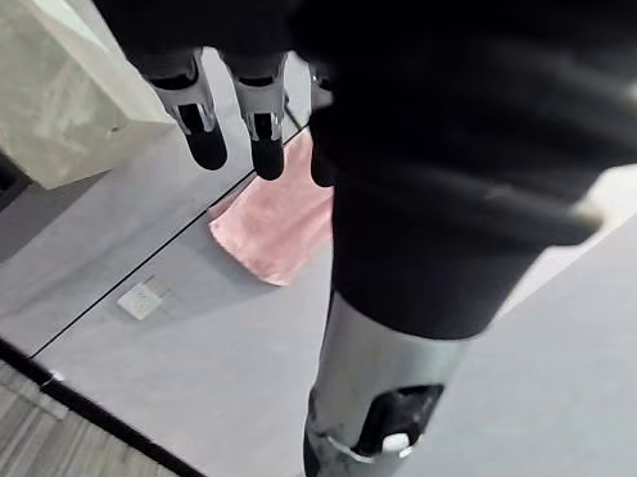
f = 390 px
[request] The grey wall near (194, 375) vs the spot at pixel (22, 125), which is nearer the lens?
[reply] spot at pixel (22, 125)
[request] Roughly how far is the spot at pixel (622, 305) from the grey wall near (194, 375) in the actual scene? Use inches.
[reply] 43.8
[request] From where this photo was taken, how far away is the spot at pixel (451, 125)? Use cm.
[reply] 6.6
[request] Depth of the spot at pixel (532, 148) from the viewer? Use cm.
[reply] 6.9
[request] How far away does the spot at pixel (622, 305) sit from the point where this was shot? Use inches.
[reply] 37.6
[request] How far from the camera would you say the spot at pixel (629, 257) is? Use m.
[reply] 1.039
